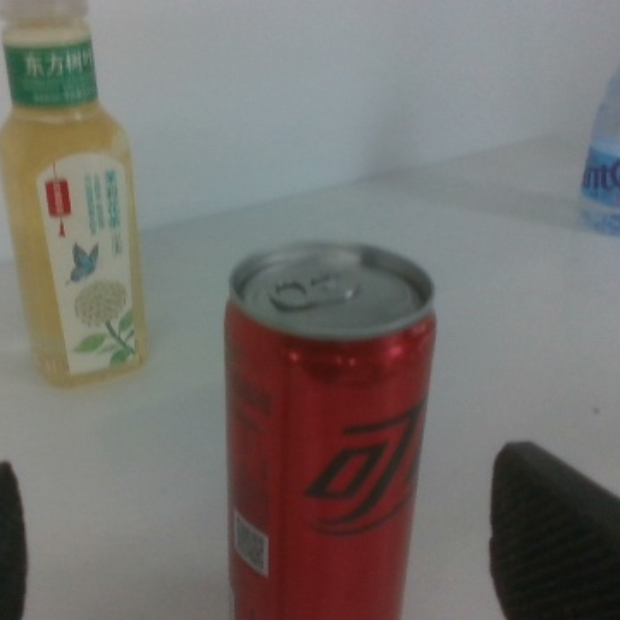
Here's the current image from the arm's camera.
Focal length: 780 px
1. Which side of the frame, right or left, would you cut away to lose the bottle at x=66, y=164 while keeping the red can at x=329, y=316? Return JSON.
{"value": "left"}
2. A crop window starts centred on the image; to move it farther from the bottle at x=66, y=164, should it slide left or right? Return JSON.
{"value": "right"}
3. Consider two claims. First: the red can at x=329, y=316 is farther from the lens than the bottle at x=66, y=164. Second: the bottle at x=66, y=164 is farther from the lens than the red can at x=329, y=316. Which one is wrong, the first claim or the second claim? Return JSON.
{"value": "the first claim"}
4. If this scene were split into depth-ordered layers for compositing, would the layer for the red can at x=329, y=316 sit below the layer for the bottle at x=66, y=164? Return JSON.
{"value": "no"}
